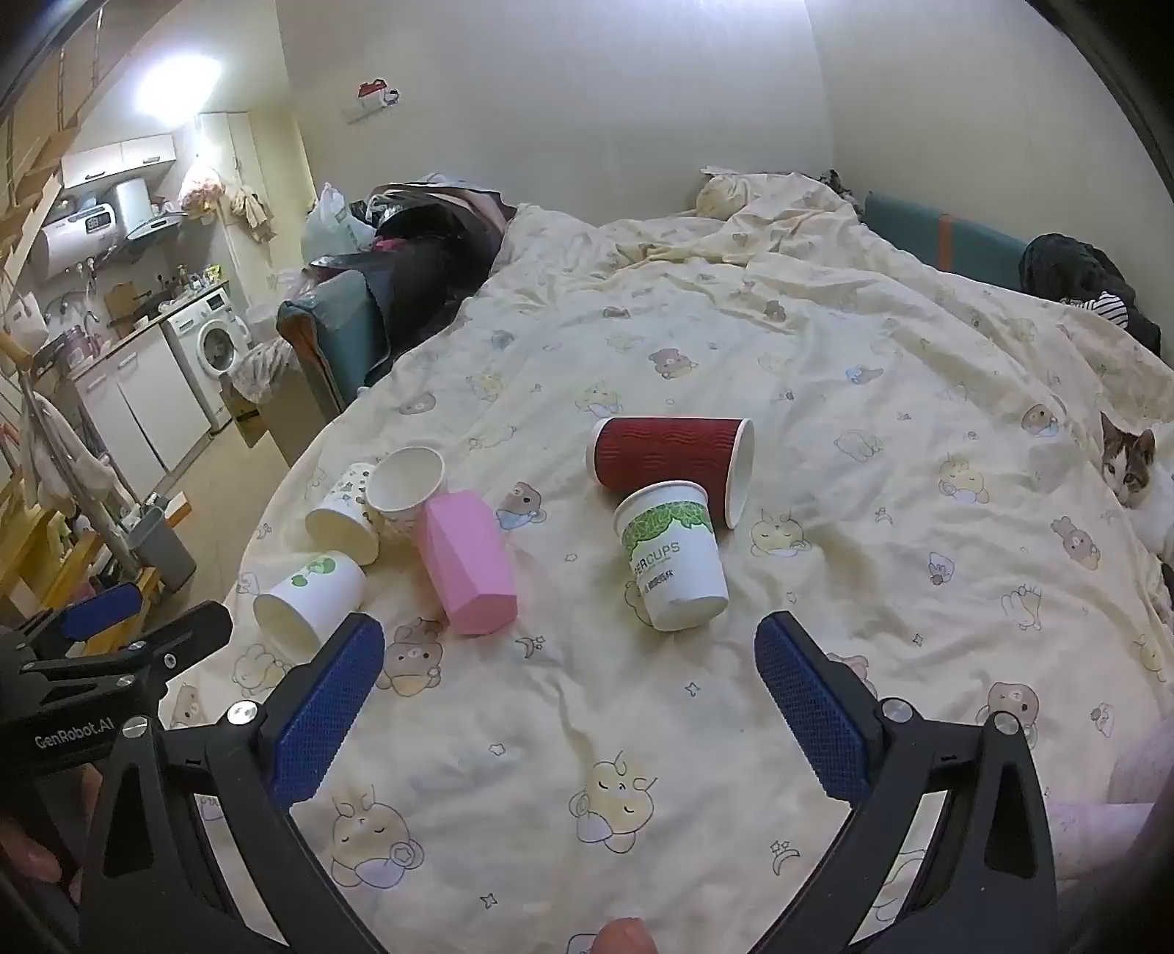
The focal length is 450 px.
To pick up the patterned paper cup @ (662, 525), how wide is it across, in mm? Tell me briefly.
Best guess: 57 millimetres.
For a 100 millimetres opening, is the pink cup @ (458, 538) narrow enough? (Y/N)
Y
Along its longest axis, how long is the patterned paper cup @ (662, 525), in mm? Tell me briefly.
97 millimetres, roughly.
